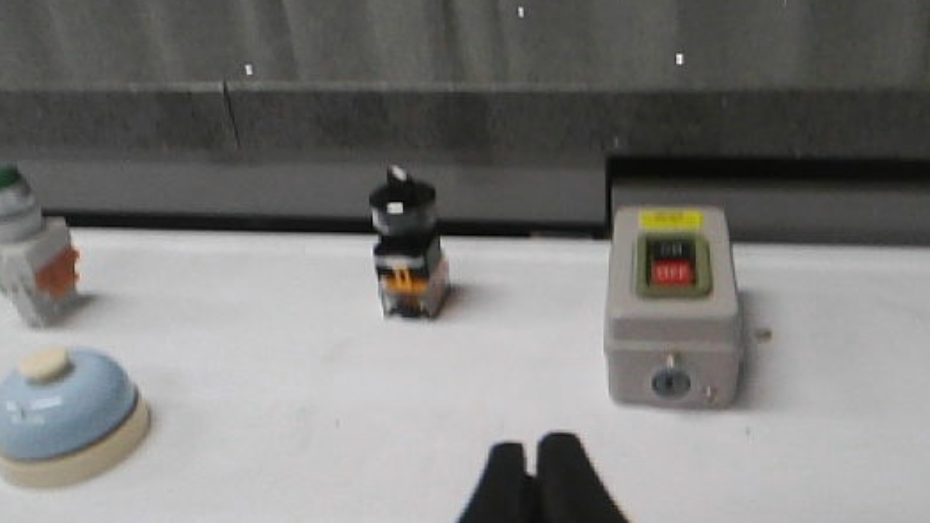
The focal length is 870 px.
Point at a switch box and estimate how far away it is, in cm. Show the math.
Location: (671, 318)
Edge pixels: (606, 308), (739, 308)
Span in the image = 739 - 606 = 133 px
Physical span ≈ 5.6 cm
Depth = focal length * physical span / span in the image = 870 * 5.6 / 133 = 36.6 cm
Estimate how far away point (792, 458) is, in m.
0.360
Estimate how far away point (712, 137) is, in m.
0.475
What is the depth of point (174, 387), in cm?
42.8
